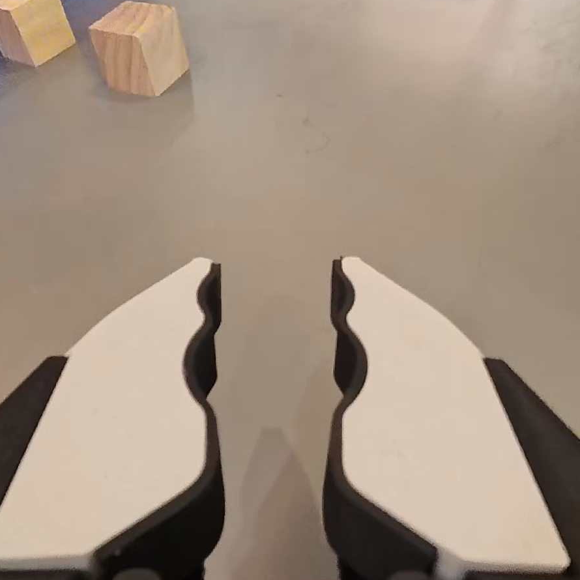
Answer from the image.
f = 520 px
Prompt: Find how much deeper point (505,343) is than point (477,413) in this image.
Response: 12.0 centimetres

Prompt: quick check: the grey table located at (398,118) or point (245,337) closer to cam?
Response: point (245,337)

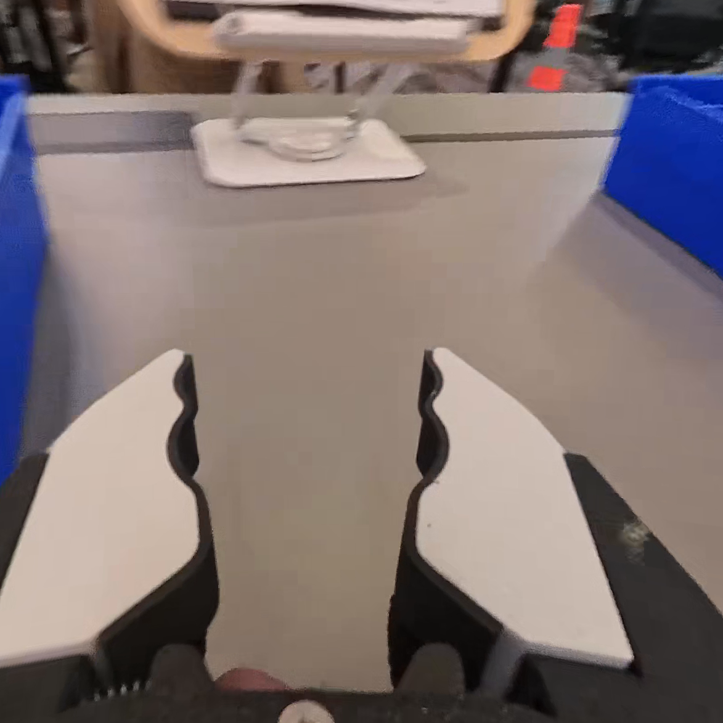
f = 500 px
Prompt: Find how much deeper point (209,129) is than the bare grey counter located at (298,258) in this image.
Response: 16.1 centimetres

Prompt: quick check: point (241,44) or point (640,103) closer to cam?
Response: point (241,44)

